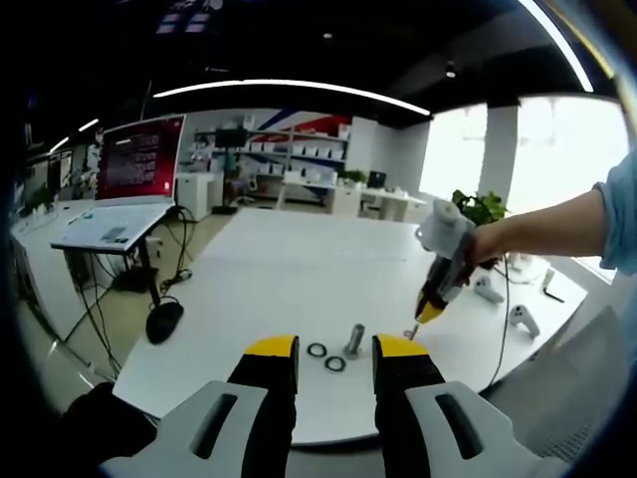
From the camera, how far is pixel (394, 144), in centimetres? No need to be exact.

Approximately 520 cm.

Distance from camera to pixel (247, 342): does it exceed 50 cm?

No

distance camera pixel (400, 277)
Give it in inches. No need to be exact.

The camera is 25 in from pixel (400, 277).

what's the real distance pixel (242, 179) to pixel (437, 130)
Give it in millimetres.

Somewhere around 4240 mm.

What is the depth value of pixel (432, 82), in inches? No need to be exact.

The depth is 98 in.

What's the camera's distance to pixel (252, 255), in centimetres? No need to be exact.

Estimated at 65 cm.

